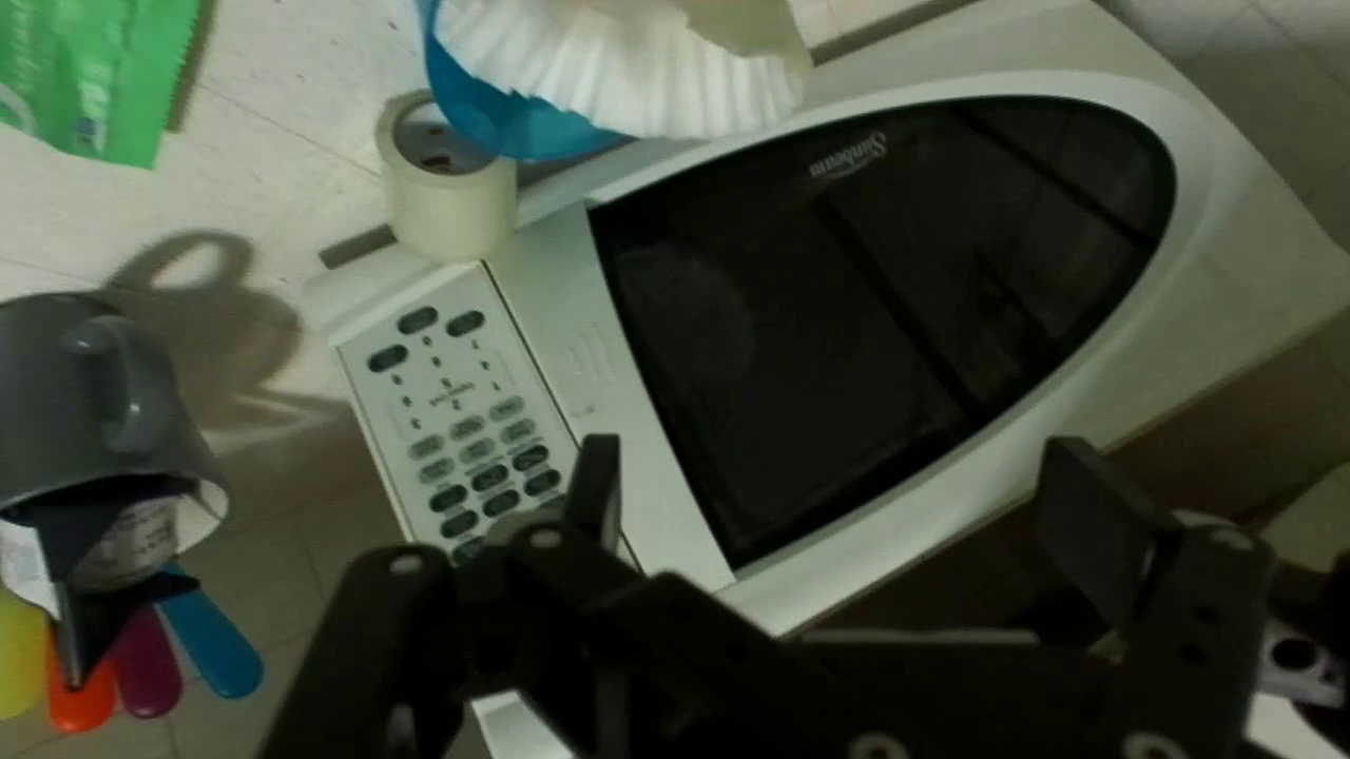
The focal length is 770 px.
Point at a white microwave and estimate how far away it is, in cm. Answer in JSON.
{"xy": [675, 464], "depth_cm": 30.9}
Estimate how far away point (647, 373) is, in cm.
34.6
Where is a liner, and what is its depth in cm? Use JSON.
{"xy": [644, 79], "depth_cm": 26.2}
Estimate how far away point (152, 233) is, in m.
0.323
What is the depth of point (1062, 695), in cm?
8.7
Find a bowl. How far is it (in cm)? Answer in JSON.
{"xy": [501, 116], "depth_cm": 31.0}
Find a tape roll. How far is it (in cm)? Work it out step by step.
Position in the image: (447, 195)
Opposite edges: (375, 135), (503, 240)
Size in pixels = √((503 − 375)² + (240 − 135)²) = 166 px
Physical size ≈ 6.9 cm
Depth = focal length × physical size ÷ size in pixels = 770 × 6.9 ÷ 166 = 32.0 cm
